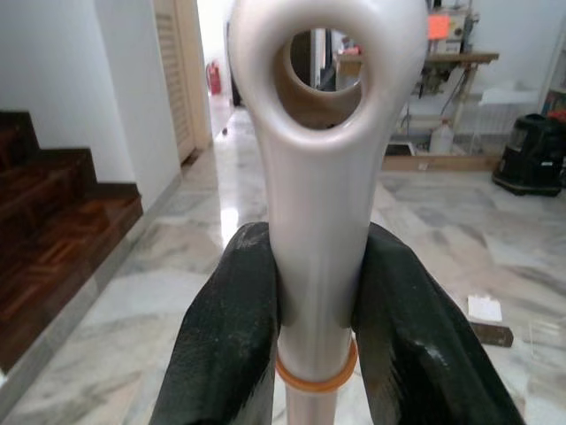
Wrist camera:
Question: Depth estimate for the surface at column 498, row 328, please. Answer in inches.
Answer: The distance between the lens and the surface at column 498, row 328 is 40.6in.

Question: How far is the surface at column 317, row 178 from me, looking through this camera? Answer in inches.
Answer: From where the picture was taken, the surface at column 317, row 178 is about 2.4in away.

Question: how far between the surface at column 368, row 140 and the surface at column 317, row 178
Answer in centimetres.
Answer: A straight line from the surface at column 368, row 140 to the surface at column 317, row 178 would be 1.0cm long.

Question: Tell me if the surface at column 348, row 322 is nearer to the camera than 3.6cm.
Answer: no

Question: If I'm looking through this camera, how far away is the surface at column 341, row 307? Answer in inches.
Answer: In camera coordinates, the surface at column 341, row 307 has a depth of 3.2in.

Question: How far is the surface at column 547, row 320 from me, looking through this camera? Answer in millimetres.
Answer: From the viewpoint of this photo, the surface at column 547, row 320 is 1094mm away.

